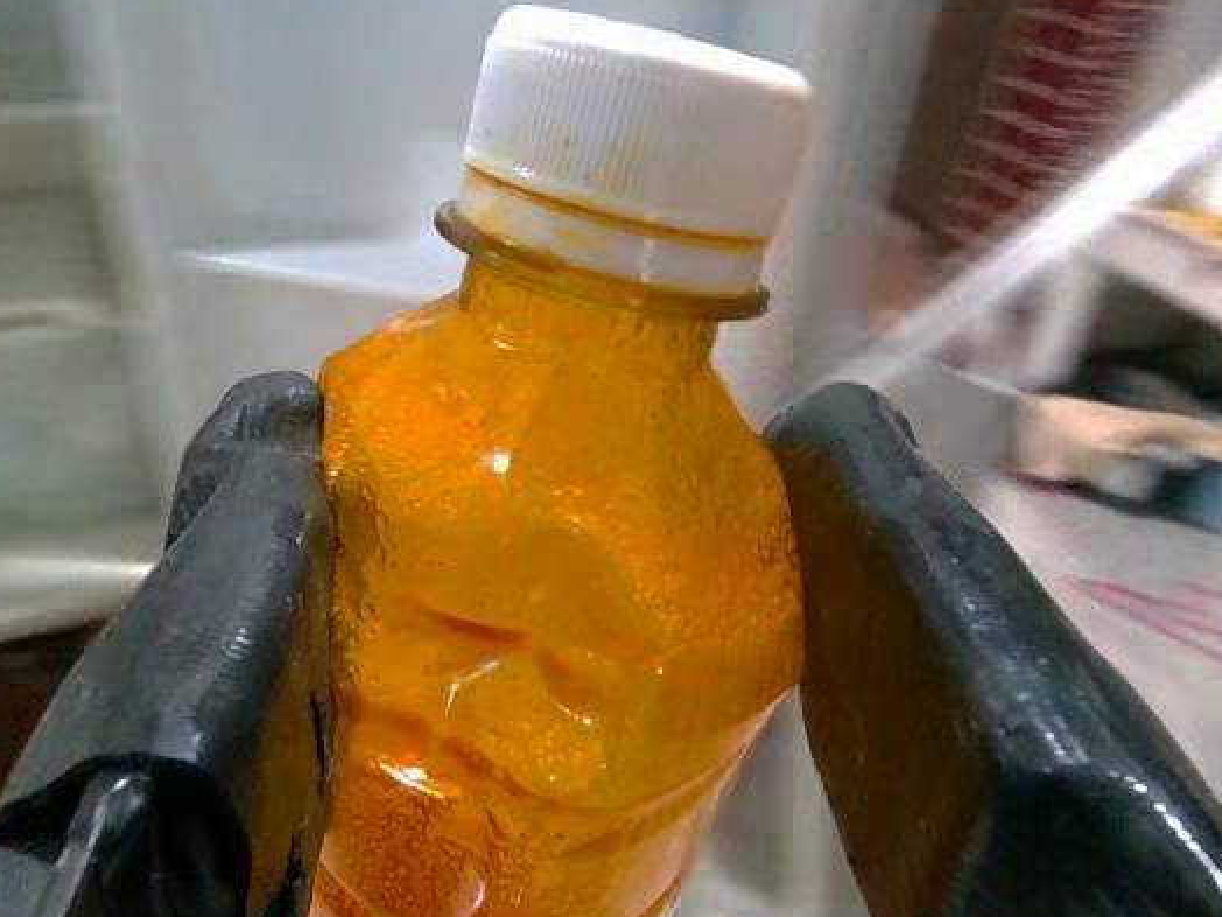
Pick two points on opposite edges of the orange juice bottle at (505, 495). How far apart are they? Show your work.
True span ≈ 4.2 cm
Opposite edges: (327, 492), (786, 502)
Span in pixels = √((786 − 327)² + (502 − 492)²) = 459 px
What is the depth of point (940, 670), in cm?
6.5
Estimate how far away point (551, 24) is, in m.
0.07
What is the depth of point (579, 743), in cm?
7.9
